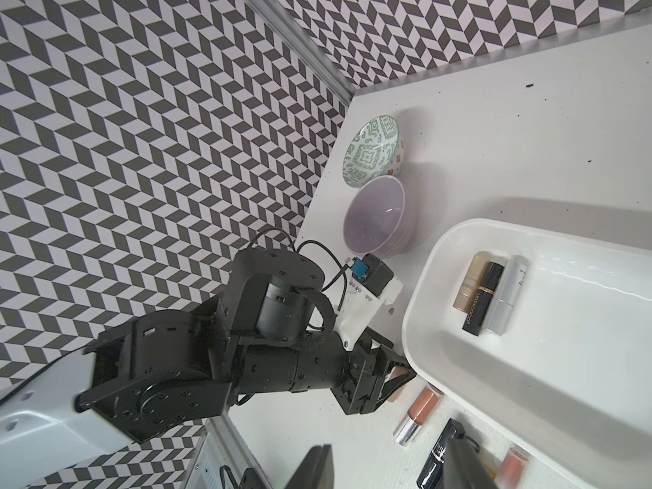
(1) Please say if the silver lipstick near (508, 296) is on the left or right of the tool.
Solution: right
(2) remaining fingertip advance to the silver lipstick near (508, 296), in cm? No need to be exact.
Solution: 22
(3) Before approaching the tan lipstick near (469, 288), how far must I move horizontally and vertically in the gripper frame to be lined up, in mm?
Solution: right 112 and down 78
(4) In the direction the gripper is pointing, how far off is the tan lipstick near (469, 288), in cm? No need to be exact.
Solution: 24
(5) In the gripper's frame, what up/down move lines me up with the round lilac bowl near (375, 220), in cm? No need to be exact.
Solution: down 5
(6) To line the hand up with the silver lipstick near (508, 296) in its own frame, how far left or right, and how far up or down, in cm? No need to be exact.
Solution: right 15 and down 8
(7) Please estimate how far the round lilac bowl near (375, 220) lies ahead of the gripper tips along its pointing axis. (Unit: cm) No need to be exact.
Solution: 42
